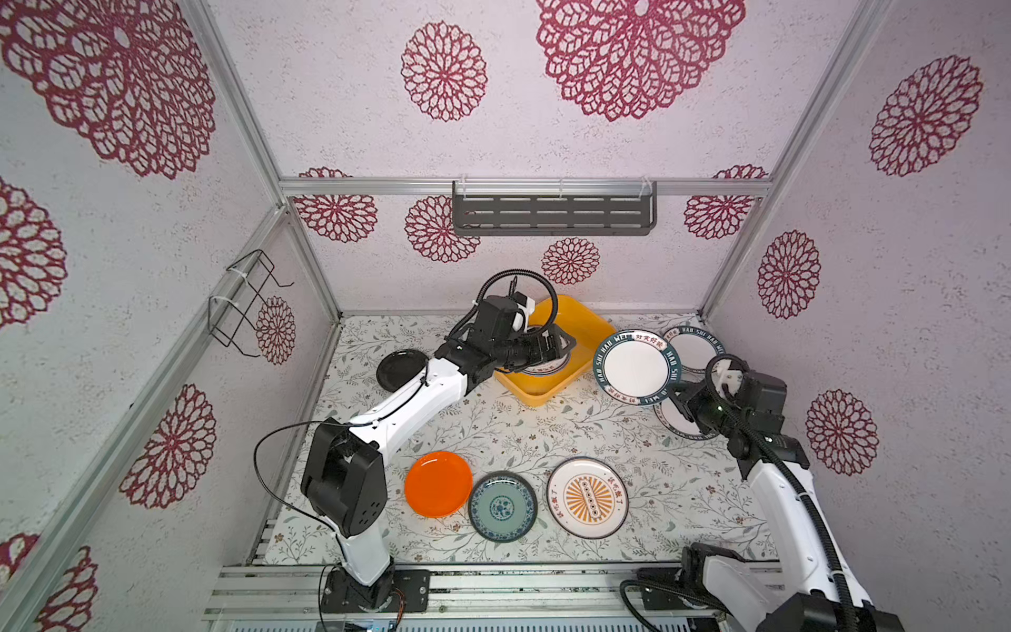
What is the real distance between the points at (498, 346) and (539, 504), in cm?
40.0
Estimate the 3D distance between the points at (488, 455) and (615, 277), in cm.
66.2
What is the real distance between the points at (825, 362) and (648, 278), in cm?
50.7
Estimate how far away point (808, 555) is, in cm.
43.6
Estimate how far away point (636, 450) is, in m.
0.95
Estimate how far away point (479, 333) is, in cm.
64.8
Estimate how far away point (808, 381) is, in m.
0.88
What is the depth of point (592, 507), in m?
0.86
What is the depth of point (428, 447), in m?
0.96
